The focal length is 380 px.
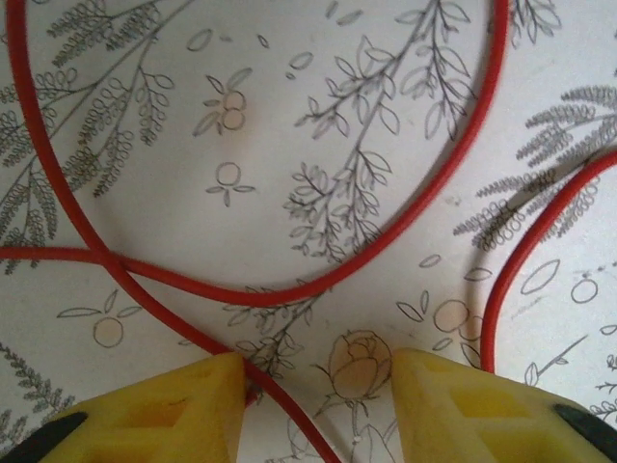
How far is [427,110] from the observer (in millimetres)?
85

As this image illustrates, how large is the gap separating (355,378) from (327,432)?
0.02 m

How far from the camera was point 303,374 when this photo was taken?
0.315 feet

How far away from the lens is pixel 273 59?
3.33 inches

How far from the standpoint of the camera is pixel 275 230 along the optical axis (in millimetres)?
91

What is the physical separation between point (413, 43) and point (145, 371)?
104mm

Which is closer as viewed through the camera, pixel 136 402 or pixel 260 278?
pixel 136 402

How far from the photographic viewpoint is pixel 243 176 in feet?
0.29

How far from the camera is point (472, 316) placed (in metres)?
0.09

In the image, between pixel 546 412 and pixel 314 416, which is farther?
pixel 314 416

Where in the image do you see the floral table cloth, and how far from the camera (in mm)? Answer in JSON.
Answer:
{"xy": [241, 145], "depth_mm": 88}

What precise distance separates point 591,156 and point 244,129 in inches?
3.15

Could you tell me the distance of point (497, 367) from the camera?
93mm

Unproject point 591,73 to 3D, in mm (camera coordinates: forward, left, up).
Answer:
(82, -62, 35)

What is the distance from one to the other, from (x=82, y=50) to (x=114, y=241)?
0.04 meters

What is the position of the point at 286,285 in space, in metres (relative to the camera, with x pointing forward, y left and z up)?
(0.093, 0.006, -0.013)

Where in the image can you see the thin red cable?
[260,298]

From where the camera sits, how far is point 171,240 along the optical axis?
92mm

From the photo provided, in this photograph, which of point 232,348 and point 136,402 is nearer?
point 136,402
